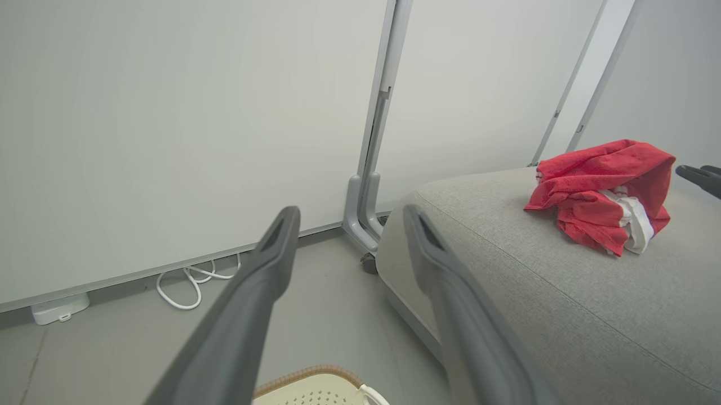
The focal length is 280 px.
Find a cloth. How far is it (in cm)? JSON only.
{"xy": [579, 176], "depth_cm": 42.0}
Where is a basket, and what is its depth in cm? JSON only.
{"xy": [324, 384], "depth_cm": 40.0}
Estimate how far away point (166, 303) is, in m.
0.62
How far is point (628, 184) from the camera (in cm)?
40.3
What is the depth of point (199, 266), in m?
0.72
